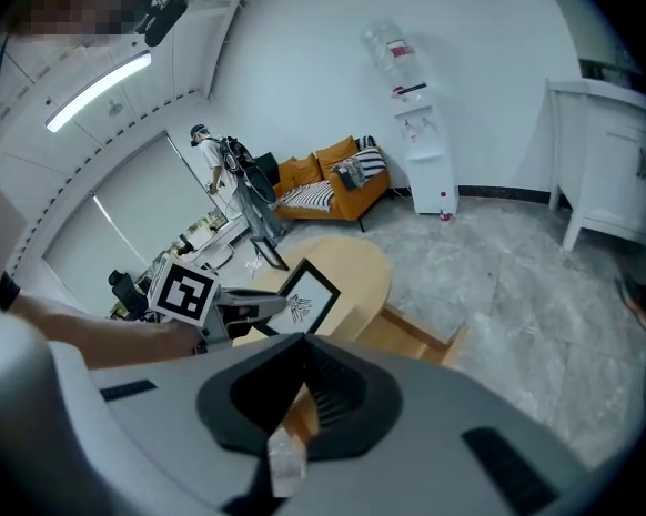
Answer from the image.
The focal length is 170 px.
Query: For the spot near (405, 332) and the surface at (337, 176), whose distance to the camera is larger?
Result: the surface at (337, 176)
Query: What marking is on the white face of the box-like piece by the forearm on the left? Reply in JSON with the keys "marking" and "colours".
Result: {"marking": "square fiducial-style code", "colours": ["black", "white"]}
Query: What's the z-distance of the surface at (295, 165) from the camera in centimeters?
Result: 193.3 cm
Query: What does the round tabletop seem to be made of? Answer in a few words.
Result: Light-coloured wood
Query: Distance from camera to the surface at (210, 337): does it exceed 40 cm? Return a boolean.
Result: false
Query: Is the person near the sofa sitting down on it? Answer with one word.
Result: No
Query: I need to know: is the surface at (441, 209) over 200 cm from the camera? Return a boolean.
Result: false
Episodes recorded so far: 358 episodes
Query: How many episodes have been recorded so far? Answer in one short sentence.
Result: So far, 358 episodes have been recorded.
